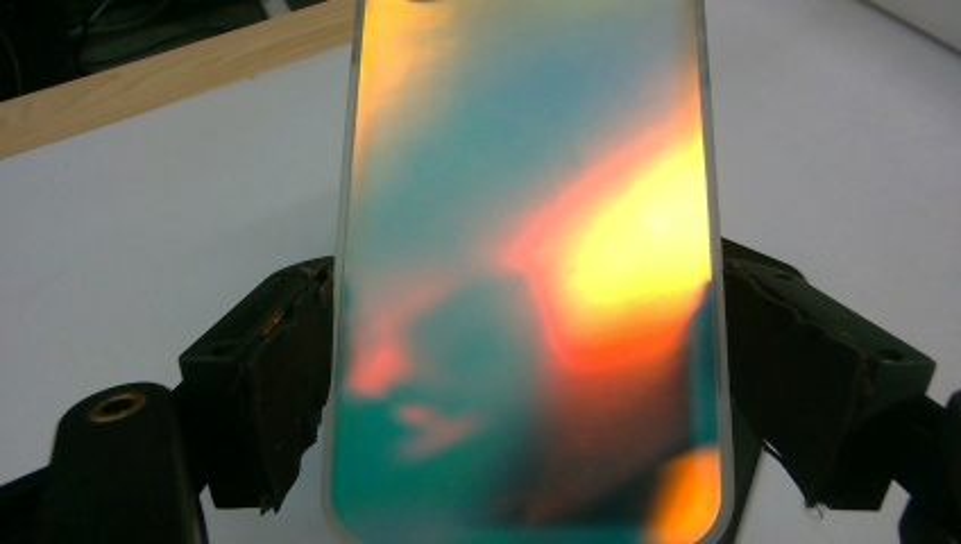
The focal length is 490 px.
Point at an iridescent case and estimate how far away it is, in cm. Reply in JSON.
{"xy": [529, 427], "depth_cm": 8.1}
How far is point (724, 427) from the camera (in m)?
0.081
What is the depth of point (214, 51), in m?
0.356
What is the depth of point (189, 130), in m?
0.284
